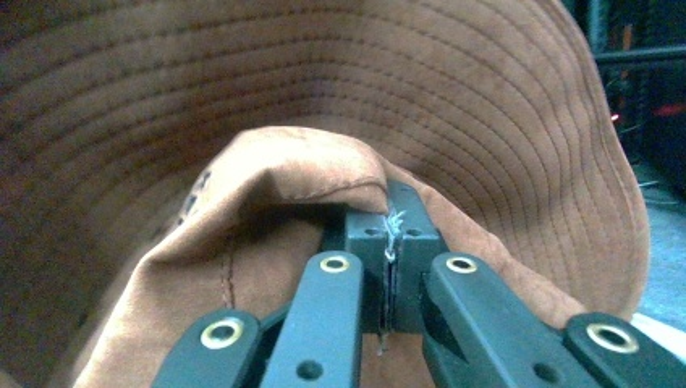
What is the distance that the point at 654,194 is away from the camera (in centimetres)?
153.6

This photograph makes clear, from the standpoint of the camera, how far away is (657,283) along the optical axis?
116.0 cm

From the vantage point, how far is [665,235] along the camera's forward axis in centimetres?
132.9

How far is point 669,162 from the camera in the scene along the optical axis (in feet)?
4.83

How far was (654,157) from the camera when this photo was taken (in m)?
1.55

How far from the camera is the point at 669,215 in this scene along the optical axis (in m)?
1.41

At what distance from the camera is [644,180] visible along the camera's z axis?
1613 mm

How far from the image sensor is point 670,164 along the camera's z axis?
4.808 ft
